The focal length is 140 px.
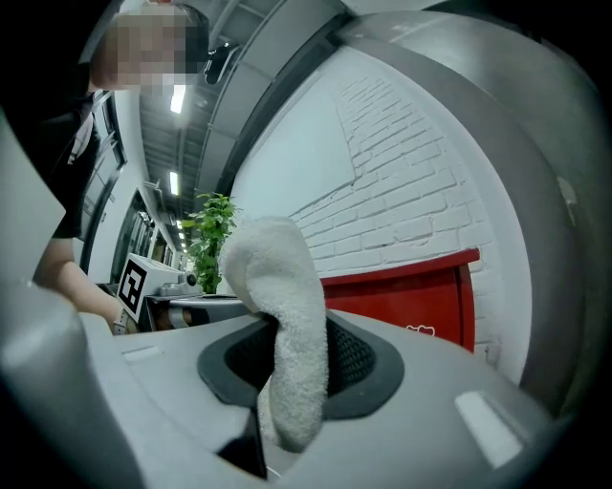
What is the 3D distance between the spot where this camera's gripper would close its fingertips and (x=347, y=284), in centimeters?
19.9

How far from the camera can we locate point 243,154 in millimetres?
2645

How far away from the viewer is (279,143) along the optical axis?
1.428 m

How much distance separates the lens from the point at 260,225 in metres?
0.097

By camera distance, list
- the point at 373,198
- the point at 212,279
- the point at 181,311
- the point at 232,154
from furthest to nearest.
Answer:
the point at 232,154 → the point at 212,279 → the point at 373,198 → the point at 181,311

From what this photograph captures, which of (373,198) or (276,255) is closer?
(276,255)

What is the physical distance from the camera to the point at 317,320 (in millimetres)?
80

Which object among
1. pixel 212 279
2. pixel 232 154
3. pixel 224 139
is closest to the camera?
pixel 212 279

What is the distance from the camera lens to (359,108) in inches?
25.35

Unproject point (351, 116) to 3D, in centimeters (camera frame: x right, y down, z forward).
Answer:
(27.5, -72.2, 67.9)

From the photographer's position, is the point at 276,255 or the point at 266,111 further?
the point at 266,111

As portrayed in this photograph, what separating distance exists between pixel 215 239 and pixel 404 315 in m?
1.516

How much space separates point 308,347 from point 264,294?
1.63 inches

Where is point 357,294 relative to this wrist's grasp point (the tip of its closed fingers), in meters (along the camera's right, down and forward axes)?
(0.110, 0.059, 0.157)

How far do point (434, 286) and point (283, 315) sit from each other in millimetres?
226

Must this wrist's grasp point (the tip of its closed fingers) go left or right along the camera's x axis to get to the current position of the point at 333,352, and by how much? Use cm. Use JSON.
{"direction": "right", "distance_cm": 2.5}

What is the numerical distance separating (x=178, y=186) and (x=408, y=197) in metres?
4.962

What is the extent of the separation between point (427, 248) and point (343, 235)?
321mm

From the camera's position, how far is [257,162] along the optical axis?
75.92 inches

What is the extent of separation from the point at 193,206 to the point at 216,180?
1886mm

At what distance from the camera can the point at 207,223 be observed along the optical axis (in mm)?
1163

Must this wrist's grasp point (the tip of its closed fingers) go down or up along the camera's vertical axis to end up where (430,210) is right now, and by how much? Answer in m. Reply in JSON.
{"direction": "up", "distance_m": 0.138}

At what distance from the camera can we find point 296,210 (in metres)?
0.897

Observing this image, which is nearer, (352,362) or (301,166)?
(352,362)

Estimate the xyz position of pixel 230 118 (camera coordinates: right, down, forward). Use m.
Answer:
(-1.224, -1.978, 1.828)

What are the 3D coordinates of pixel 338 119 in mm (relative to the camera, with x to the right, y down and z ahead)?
(214, -764, 765)

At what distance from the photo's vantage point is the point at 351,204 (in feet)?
1.951
